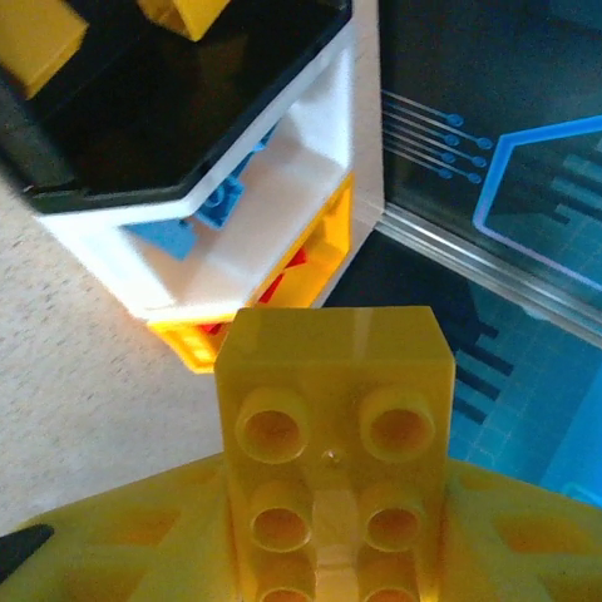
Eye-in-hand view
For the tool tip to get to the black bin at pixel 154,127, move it 8cm to the left, 4cm up and 16cm forward.
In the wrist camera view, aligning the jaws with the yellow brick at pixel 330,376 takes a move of 0cm to the left and 3cm up.
